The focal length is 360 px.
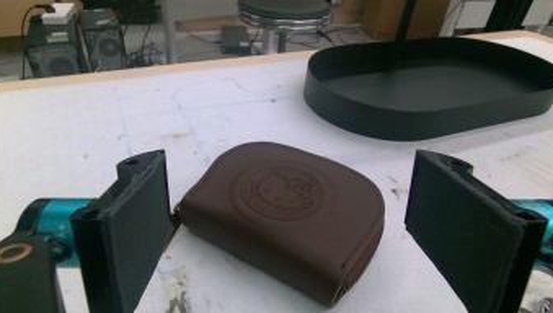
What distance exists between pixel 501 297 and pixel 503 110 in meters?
0.33

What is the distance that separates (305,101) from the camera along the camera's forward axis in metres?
0.36

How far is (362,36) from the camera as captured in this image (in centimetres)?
259.0

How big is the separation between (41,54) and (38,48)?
24mm

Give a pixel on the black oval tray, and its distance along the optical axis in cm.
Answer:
(434,85), 42.3 cm

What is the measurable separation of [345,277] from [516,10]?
56.72 inches

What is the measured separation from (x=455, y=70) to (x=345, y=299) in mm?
389

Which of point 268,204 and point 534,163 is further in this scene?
point 534,163

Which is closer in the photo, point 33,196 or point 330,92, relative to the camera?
point 33,196

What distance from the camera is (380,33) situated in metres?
2.55

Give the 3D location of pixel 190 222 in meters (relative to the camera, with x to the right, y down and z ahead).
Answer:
(-0.050, 0.038, 0.202)

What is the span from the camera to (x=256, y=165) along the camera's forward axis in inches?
8.81

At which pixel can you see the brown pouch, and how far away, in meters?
(287,214), 0.192 meters

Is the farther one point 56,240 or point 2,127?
point 2,127

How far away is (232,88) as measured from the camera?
1.225ft

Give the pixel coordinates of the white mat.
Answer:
[35, 137]

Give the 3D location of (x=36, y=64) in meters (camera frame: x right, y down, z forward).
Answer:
(-0.852, -0.328, 1.218)

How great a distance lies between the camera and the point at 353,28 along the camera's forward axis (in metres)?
2.74

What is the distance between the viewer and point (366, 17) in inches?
105.15

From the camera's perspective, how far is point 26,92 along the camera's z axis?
33.6cm
